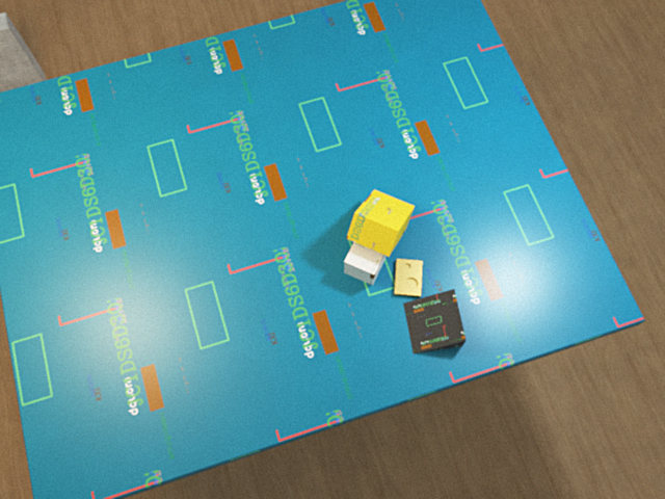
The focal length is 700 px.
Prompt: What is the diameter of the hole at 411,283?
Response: about 0.022 metres

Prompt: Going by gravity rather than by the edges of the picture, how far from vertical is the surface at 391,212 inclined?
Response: about 49°

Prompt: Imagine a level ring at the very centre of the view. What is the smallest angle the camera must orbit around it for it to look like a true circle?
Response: about 22°

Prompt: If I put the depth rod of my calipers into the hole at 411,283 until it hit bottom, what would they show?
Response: about 0.004 metres

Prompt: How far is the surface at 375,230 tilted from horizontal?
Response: about 49°

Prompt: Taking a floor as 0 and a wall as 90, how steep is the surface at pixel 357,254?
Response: about 0°

